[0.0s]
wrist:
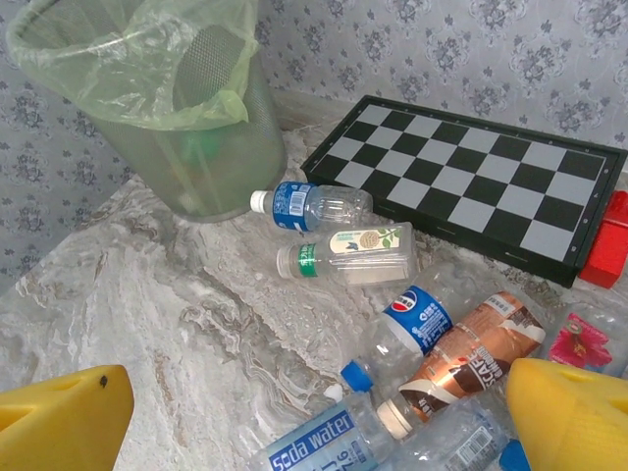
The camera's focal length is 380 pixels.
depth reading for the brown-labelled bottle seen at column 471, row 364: 32.8 cm
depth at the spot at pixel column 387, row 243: 40.9 cm
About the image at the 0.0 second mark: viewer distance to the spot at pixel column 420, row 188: 47.4 cm
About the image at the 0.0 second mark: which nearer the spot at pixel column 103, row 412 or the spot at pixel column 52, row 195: the spot at pixel column 103, row 412
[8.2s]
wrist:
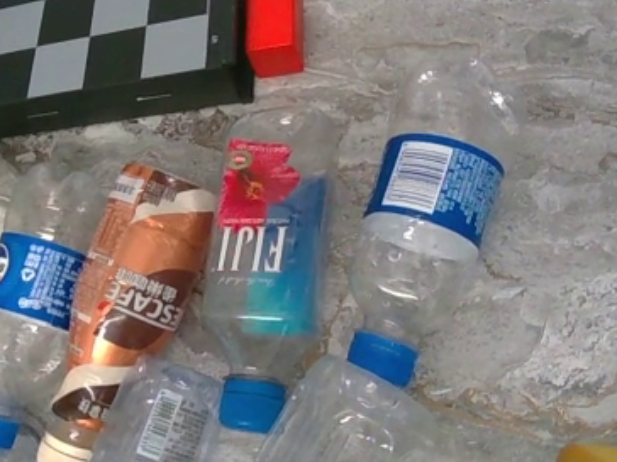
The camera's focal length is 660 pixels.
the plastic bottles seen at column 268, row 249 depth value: 31.2 cm
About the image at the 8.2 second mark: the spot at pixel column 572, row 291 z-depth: 33.3 cm
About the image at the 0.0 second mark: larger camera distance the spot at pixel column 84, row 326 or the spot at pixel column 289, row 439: the spot at pixel column 84, row 326
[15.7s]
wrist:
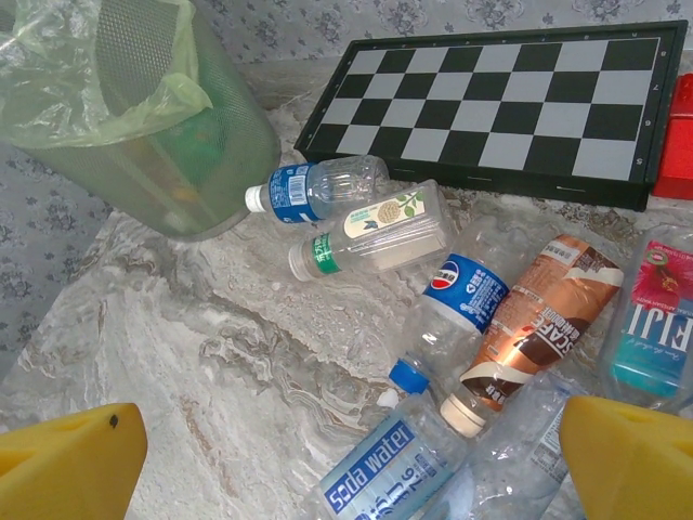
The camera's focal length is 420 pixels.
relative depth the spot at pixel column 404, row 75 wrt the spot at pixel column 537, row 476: 22.6 cm
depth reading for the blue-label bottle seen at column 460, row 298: 32.3 cm
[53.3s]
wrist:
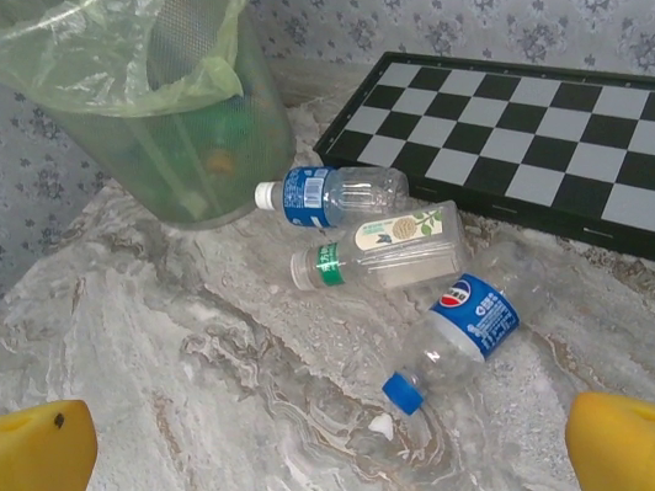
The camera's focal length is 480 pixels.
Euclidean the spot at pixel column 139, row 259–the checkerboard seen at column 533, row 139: 46.2 cm
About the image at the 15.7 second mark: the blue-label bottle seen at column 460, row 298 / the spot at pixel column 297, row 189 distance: 20.7 cm
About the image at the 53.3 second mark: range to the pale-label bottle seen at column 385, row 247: 41.5 cm
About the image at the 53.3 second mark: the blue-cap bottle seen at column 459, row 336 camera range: 35.7 cm
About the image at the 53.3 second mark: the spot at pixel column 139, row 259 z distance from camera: 58.7 cm
